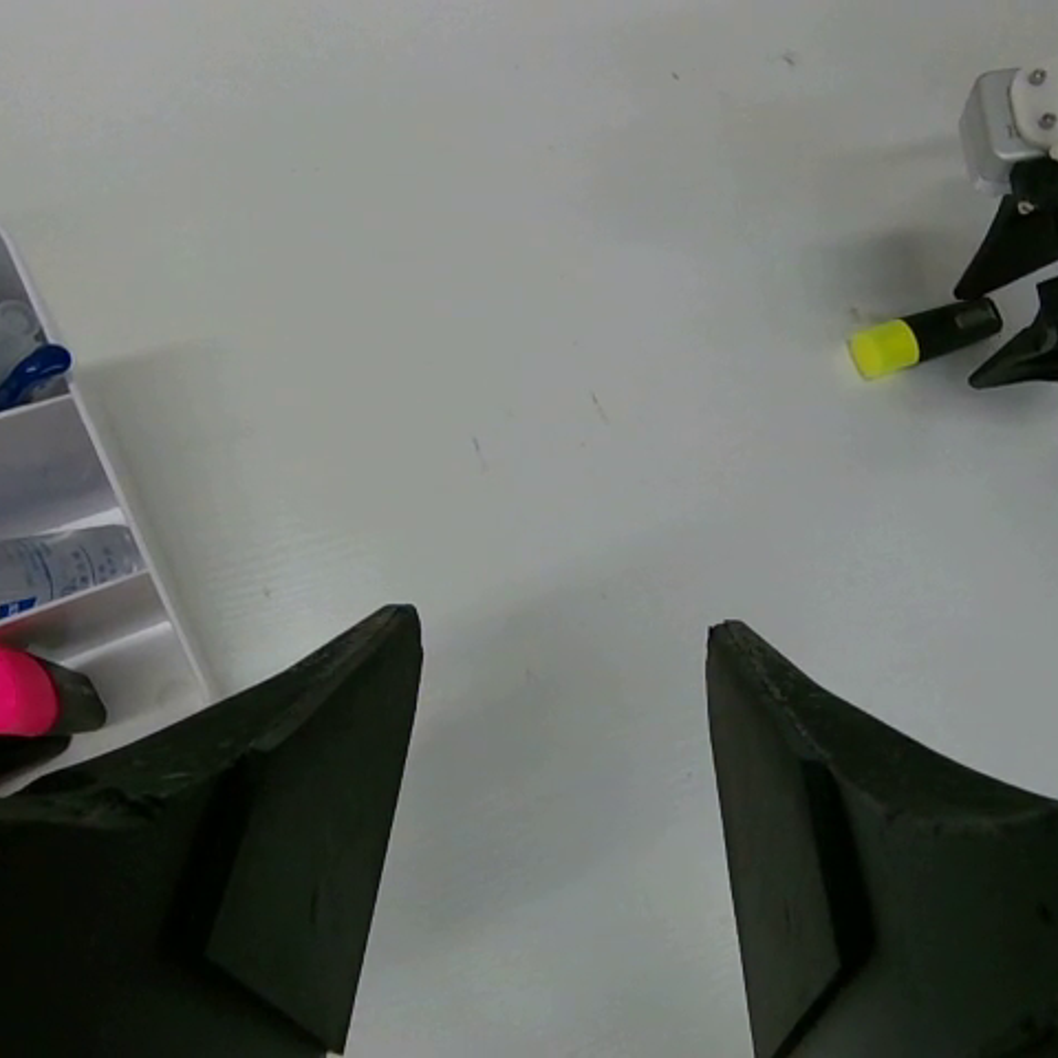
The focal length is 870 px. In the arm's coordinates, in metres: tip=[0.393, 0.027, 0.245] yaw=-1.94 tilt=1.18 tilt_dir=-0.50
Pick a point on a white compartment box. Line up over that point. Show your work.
White compartment box: at (42, 474)
Spot straight below the gripper: (416, 722)
Error right in the image ≈ -0.134 m
Error up in the image ≈ 0.072 m
Image right, in the arm's axes = (cos(yaw), sin(yaw)) = (cos(-1.94), sin(-1.94)) = (-0.361, -0.933)
Image up, in the arm's axes = (-sin(yaw), cos(yaw)) = (0.933, -0.361)
Move = error right · image right + error up · image up = -0.134 · (-0.361, -0.933) + 0.072 · (0.933, -0.361) = (0.116, 0.099) m
New position = tip + move = (0.393, 0.027) + (0.116, 0.099) = (0.509, 0.126) m
Distance to move = √(0.116² + 0.099²) = 0.153 m
Already lined up (within 0.02 m)? 0.153 ≥ 0.02, so no
